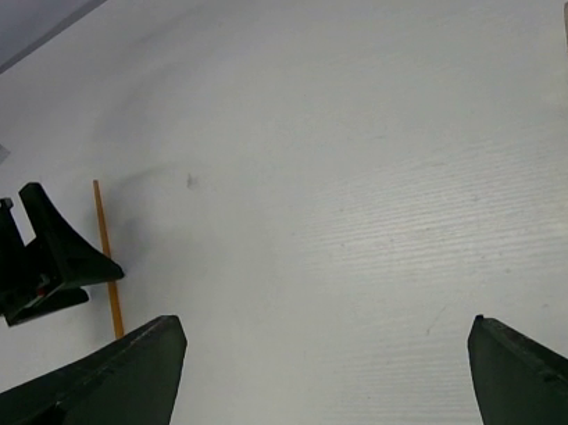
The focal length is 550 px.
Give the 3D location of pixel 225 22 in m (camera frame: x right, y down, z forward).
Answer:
(-0.054, -0.177, 0.530)

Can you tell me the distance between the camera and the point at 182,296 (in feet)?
1.645

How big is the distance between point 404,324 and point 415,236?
0.192 ft

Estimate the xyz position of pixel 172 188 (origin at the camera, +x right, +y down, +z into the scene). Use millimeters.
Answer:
(-106, -22, 538)

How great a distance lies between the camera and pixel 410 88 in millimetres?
383

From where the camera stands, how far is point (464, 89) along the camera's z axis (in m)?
0.356

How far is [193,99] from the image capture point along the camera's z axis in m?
0.540

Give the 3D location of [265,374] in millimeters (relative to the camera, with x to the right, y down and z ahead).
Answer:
(-14, 127, 423)

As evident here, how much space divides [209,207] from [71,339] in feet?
0.807

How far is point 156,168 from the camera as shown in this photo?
0.560 metres

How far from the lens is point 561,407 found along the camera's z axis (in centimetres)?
8.3

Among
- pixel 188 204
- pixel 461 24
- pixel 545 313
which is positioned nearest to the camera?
pixel 545 313

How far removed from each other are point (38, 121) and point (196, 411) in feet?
1.556

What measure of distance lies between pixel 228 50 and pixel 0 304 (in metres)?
0.310

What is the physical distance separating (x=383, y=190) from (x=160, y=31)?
34.2 cm

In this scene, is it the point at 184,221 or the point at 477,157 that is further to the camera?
the point at 184,221

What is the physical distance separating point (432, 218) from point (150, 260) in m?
0.297

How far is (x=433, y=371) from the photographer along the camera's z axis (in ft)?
1.095

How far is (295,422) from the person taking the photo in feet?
1.300

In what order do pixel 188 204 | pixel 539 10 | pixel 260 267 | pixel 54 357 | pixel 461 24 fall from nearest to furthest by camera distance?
pixel 539 10 → pixel 461 24 → pixel 260 267 → pixel 188 204 → pixel 54 357

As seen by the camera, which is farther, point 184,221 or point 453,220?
point 184,221

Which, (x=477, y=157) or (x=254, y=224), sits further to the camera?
(x=254, y=224)

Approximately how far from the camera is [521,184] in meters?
0.320
